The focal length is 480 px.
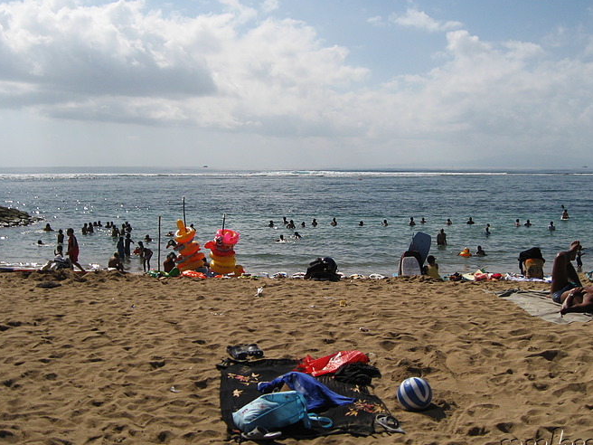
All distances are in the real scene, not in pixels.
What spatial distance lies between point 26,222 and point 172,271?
24982 mm

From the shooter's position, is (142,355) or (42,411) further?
(142,355)

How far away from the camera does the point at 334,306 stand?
9468 millimetres

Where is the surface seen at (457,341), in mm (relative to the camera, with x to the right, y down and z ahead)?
(2408, 1774, 7119)

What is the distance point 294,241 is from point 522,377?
1913 cm

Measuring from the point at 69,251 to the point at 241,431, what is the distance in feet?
37.6

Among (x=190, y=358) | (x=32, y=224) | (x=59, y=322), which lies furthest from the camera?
(x=32, y=224)

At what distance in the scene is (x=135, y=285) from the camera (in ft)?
37.2

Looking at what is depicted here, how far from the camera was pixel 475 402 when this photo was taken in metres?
5.37

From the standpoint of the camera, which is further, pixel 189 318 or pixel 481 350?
pixel 189 318

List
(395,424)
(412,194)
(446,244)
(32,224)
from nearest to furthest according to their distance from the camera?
(395,424), (446,244), (32,224), (412,194)

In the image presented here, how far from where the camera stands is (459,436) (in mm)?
4702

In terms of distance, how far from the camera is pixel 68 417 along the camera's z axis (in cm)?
508

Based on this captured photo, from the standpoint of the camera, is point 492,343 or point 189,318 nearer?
point 492,343

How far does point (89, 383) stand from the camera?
19.3 ft

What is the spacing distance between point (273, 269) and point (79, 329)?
35.9 ft

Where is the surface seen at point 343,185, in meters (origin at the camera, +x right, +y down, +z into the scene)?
(7.75, -6.07, 79.45)

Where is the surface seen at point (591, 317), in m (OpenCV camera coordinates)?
(4.97, 1.59, 8.02)

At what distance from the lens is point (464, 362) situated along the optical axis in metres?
6.40

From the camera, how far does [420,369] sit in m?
6.26

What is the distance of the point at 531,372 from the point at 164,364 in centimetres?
478

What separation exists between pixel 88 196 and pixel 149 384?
58280 millimetres

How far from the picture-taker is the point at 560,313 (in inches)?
328
